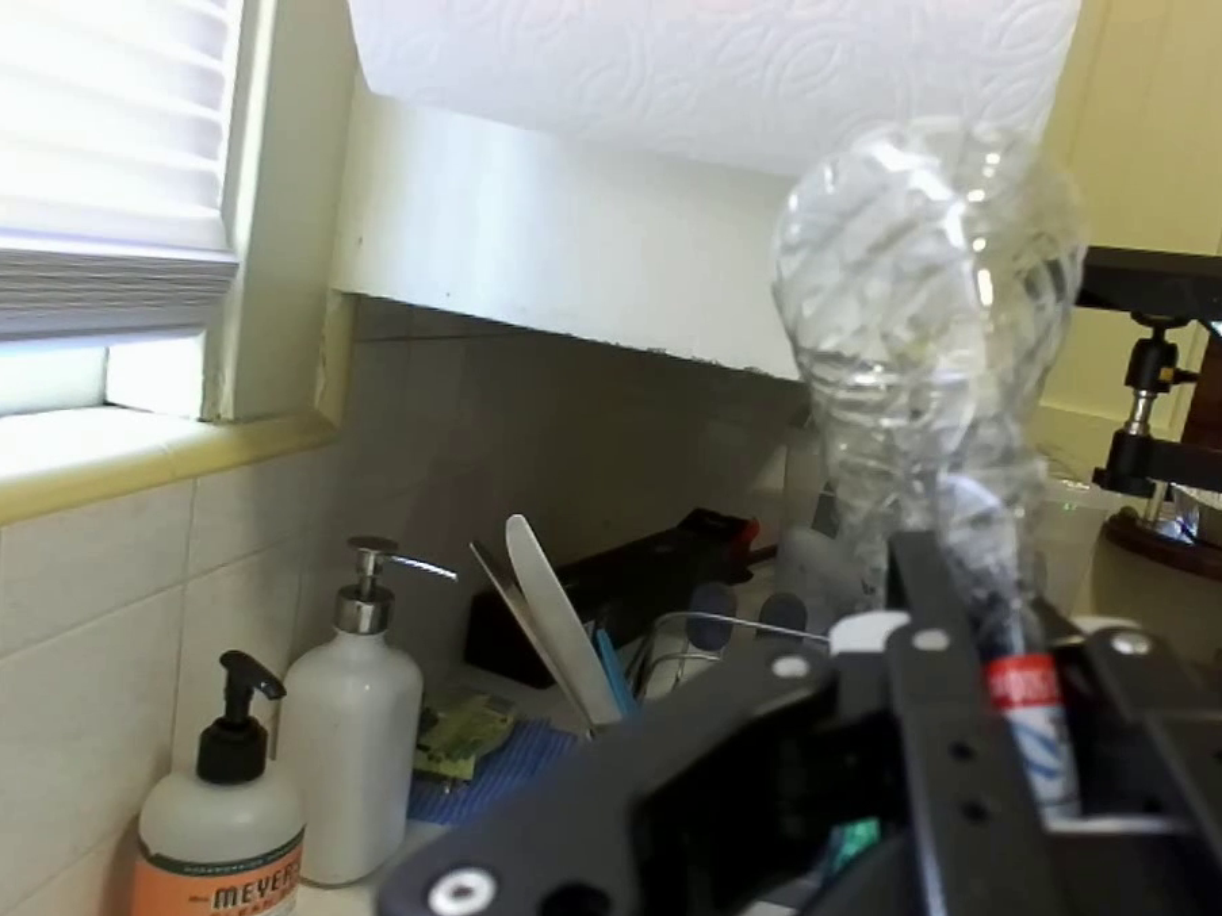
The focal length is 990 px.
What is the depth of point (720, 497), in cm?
152.1
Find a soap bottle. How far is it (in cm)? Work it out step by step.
Location: (352, 708)
Endpoints: (319, 884), (388, 539)
Apparent span = sqrt((388 - 319)**2 + (884 - 539)**2) = 352 px
Actual span ~ 21.6 cm
Distance from the camera = focal length * actual span / apparent span = 990 * 21.6 / 352 = 60.8 cm
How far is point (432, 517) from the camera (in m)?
0.801
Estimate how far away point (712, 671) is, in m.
0.119
